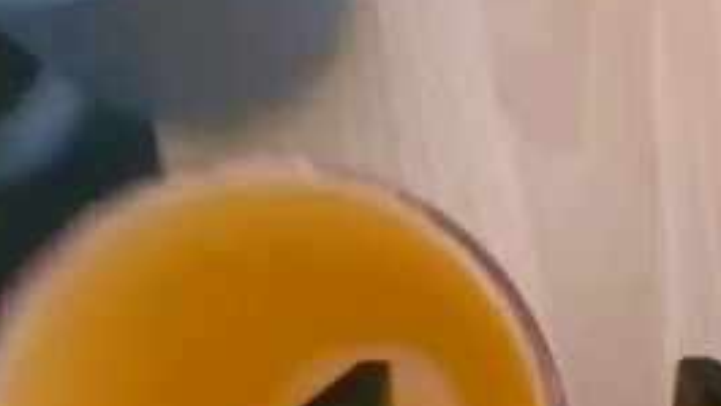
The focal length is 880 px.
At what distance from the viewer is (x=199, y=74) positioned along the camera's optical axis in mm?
206

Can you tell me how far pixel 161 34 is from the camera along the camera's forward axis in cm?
18.0

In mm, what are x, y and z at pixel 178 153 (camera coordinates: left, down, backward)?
(49, -13, -251)

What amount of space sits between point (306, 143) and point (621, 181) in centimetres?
9.1

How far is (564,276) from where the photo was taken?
237mm

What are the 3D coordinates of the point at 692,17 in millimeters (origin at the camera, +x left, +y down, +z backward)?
(-97, -54, -250)

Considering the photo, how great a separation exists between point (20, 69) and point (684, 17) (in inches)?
8.47

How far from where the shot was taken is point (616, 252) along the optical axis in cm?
23.7

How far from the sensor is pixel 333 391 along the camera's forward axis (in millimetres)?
93

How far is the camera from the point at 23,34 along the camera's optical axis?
179 mm

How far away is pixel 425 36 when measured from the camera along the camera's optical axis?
263 millimetres

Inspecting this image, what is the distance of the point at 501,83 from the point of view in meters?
0.255

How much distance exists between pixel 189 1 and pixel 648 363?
0.146 m

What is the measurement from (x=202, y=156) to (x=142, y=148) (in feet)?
0.162

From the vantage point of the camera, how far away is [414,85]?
0.259 metres

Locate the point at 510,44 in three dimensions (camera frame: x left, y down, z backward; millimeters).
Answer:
(-44, -46, -258)
